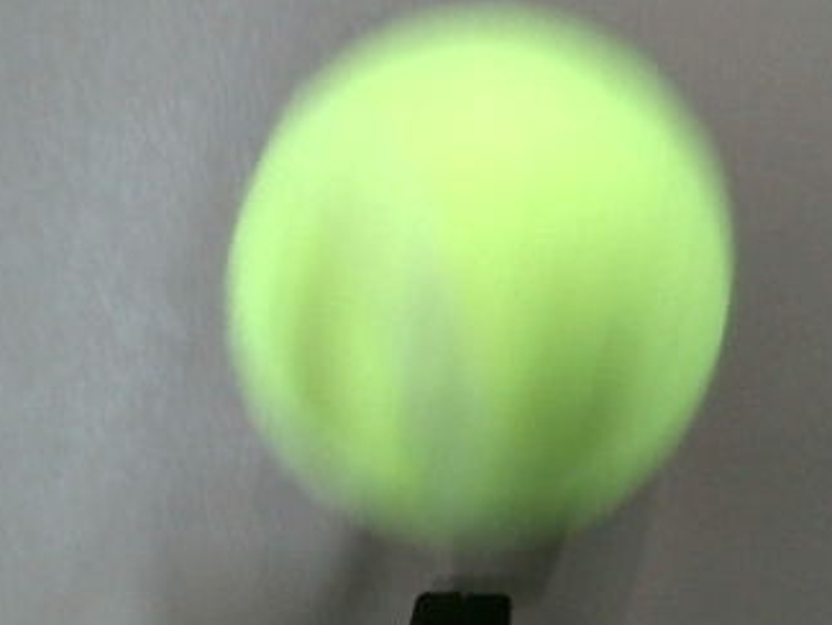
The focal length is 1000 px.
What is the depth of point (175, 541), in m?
0.16
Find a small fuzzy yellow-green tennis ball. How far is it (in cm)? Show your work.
Position in the image: (477, 283)
Endpoints: (407, 536), (555, 16)
Apparent size = √((555 − 407)² + (536 − 16)²) = 541 px
Actual size ≈ 8.7 cm
Depth = focal length × actual size ÷ apparent size = 1000 × 8.7 ÷ 541 = 16.1 cm
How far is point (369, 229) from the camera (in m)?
0.15
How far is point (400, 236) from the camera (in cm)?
15.2
